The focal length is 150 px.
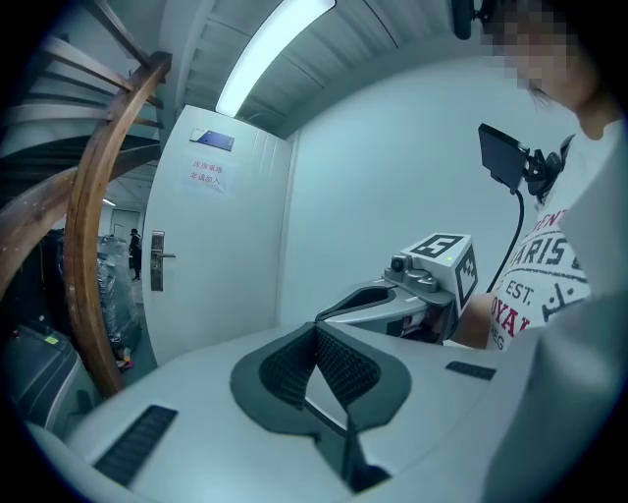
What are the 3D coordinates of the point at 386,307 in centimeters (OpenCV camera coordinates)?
(7.0, 5.4, 13.3)

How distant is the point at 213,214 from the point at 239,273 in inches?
16.84

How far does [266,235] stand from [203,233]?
429 mm

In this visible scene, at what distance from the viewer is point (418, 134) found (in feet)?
1.700

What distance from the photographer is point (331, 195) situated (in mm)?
845

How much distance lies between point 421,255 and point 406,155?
27.28 inches

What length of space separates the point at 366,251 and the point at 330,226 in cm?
26.3

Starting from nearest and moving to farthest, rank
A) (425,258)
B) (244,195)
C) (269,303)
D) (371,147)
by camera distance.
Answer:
(425,258), (371,147), (244,195), (269,303)

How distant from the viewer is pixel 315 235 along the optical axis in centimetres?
91.3

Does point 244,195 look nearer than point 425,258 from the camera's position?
No

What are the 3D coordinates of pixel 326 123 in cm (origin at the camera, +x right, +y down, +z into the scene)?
(8.5, -94.3, 87.7)

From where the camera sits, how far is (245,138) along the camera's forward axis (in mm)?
886

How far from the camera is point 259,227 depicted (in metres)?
1.023

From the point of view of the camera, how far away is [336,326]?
97mm

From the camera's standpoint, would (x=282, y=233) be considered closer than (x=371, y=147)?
No

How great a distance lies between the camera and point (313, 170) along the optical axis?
93.8cm

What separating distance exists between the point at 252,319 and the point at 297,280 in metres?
0.471

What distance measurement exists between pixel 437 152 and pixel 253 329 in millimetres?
1551

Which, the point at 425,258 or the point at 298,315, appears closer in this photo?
the point at 425,258

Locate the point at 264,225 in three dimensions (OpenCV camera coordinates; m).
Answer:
(-0.369, -0.199, 1.047)

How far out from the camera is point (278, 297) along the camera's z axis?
1135 mm

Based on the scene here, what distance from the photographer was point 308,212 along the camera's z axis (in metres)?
0.955

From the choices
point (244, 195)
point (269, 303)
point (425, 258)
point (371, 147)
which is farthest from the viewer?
point (269, 303)
